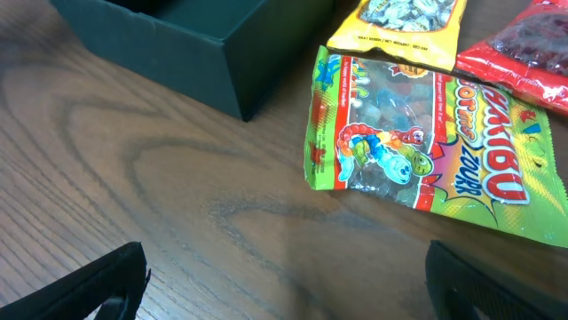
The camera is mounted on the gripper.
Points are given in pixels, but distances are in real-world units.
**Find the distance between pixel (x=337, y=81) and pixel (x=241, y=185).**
11.4 cm

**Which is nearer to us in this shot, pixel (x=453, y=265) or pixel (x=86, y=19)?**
pixel (x=453, y=265)

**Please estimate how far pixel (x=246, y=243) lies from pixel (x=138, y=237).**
7.5 cm

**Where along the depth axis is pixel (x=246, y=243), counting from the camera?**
19.2 cm

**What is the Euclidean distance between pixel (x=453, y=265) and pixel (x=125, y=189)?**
21.6 cm

